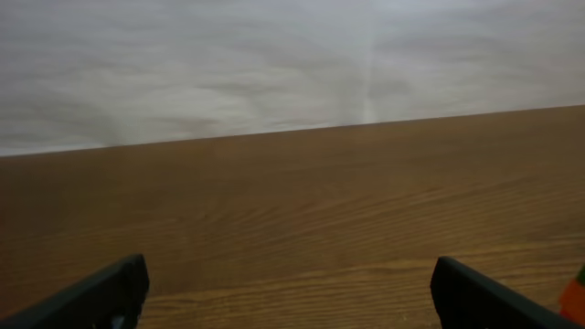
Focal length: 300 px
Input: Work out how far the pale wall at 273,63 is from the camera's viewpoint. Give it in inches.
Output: 22.7 in
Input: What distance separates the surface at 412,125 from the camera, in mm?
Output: 640 mm
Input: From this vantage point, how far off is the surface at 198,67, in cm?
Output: 55.9 cm
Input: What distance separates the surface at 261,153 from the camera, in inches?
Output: 21.8 in
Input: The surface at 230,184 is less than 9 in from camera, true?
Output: no
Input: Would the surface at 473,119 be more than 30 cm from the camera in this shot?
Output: yes
